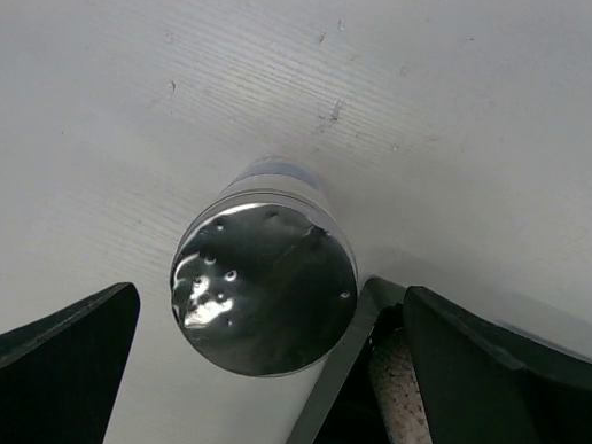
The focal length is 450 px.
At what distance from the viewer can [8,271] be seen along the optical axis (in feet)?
0.931

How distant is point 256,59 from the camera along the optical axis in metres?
0.261

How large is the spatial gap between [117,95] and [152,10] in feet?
0.169

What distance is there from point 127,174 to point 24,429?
0.682 ft

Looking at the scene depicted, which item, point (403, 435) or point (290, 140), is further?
point (290, 140)

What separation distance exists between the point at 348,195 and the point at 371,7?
0.107 m

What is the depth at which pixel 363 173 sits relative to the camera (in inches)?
10.81

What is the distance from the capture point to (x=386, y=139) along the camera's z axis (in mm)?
271

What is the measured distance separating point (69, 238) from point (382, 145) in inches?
8.00

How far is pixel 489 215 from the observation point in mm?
280

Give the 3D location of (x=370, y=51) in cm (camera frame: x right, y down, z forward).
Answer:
(4.2, -9.8, 26.1)

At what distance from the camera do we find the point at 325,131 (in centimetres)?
26.9

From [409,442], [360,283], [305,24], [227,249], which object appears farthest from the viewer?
[360,283]

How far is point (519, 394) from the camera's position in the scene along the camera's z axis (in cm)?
7.6

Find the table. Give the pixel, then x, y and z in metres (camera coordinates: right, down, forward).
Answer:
(96, 189), at (-0.123, -0.020, 0.274)

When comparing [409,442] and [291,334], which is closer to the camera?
[291,334]

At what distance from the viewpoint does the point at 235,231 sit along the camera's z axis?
5.03 inches

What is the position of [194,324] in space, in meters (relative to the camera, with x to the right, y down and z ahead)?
(-0.031, 0.031, 0.134)
